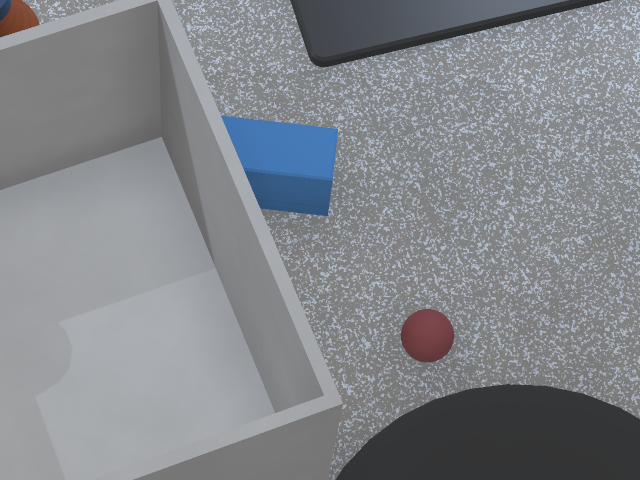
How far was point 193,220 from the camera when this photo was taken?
1.291 metres

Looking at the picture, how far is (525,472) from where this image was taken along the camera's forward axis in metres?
1.235

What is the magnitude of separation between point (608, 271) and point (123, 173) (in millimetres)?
303

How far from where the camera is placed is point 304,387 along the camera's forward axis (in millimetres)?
1121

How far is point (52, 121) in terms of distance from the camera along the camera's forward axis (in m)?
1.239

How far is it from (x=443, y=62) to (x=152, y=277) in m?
0.237

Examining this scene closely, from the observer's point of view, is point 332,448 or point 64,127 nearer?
point 332,448

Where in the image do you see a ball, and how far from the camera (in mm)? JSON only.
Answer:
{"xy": [427, 335], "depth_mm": 1240}

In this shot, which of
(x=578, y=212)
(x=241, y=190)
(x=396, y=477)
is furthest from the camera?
(x=578, y=212)

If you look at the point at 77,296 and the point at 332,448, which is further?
the point at 77,296

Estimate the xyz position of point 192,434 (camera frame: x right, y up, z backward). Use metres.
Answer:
(-0.074, -0.114, -1.236)

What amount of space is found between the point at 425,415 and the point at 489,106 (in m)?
0.218

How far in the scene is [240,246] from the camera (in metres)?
1.167

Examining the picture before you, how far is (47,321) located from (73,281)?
0.098 ft

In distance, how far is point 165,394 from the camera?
1245mm

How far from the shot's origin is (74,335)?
1.257 metres

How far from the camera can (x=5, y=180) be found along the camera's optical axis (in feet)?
4.212

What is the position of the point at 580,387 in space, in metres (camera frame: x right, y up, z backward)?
(0.156, -0.088, -1.264)
